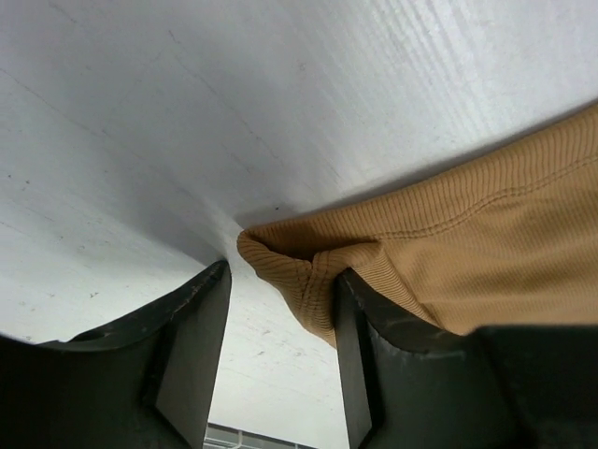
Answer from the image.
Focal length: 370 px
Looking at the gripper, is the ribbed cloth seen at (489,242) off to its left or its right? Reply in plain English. Confirmed: right.
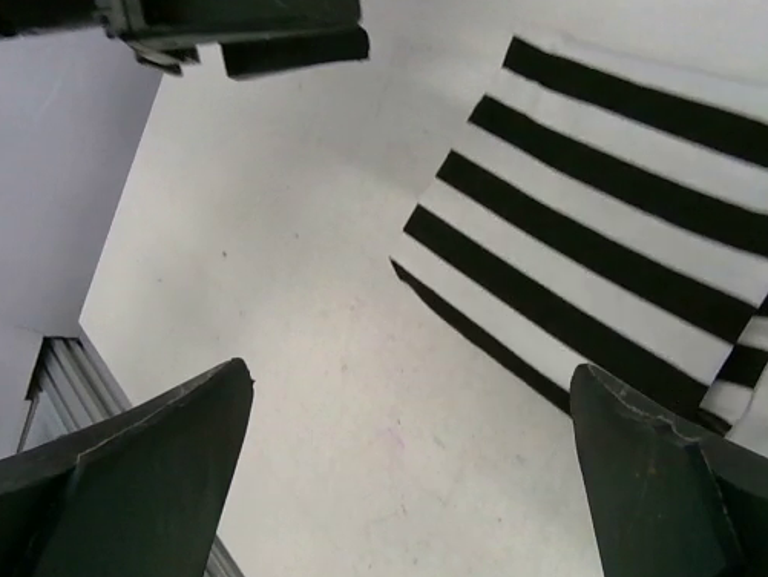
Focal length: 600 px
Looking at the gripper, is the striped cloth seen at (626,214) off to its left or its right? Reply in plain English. Confirmed: right.
